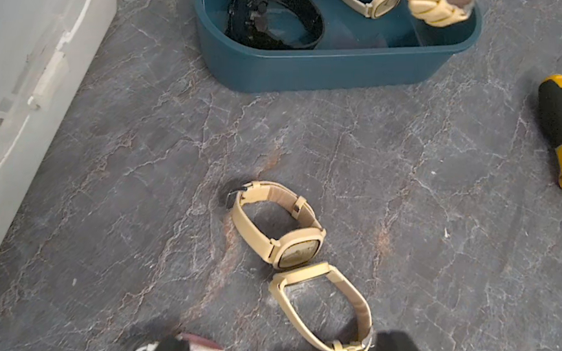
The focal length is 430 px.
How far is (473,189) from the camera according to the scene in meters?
0.367

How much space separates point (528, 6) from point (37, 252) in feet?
1.767

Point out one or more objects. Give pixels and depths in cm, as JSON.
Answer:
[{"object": "worktop", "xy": [456, 177], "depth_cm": 36.9}]

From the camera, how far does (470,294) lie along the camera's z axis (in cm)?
33.0

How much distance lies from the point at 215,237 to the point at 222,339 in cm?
5.9

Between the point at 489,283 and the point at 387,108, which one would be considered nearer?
the point at 489,283

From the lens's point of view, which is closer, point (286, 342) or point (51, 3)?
point (51, 3)

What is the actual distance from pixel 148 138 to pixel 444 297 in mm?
240

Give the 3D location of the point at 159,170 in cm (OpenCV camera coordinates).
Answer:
(-8.7, -0.5, 31.1)

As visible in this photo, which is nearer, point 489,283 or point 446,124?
point 489,283

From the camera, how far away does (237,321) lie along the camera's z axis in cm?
28.6

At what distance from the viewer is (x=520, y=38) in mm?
462

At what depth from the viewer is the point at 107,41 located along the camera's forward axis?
13.47 inches

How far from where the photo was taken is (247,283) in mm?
296

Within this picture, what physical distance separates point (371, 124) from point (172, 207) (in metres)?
0.178

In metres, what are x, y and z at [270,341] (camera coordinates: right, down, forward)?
(-0.006, 0.095, 0.286)

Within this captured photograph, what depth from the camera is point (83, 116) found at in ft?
1.027

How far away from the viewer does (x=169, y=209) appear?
0.302m
